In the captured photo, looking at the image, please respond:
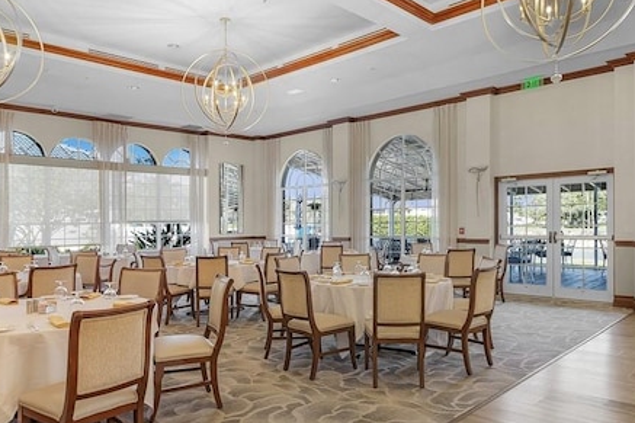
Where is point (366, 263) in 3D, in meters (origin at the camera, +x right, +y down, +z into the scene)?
(0.71, 0.76, 7.19)

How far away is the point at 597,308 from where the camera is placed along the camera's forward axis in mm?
7863

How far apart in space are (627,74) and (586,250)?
9.56ft

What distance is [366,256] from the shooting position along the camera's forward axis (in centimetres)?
729

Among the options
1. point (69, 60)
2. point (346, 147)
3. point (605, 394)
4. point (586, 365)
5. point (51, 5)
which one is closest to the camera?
point (605, 394)

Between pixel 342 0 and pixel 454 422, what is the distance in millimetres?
4345

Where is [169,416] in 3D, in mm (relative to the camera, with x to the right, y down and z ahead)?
(-1093, 1515, 3672)

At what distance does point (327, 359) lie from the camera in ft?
17.0

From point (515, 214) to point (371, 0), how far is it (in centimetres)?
561

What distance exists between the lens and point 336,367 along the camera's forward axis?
16.1 feet

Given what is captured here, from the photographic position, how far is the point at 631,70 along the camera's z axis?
7.85m

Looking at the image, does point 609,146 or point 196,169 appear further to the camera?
point 196,169

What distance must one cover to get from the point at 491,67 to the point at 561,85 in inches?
73.4

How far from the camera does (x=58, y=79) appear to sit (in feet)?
27.4

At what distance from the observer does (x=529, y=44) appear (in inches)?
274

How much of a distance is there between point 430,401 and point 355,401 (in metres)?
0.60

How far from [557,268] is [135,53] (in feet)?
25.9

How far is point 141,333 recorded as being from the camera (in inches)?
112

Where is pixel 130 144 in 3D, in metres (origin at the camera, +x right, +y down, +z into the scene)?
(-4.35, -1.54, 11.90)

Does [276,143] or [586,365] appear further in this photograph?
[276,143]

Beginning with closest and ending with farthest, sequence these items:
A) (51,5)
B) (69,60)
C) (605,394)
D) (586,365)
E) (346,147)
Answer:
(605,394)
(586,365)
(51,5)
(69,60)
(346,147)

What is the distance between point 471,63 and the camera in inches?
303

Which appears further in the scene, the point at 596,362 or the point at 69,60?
the point at 69,60
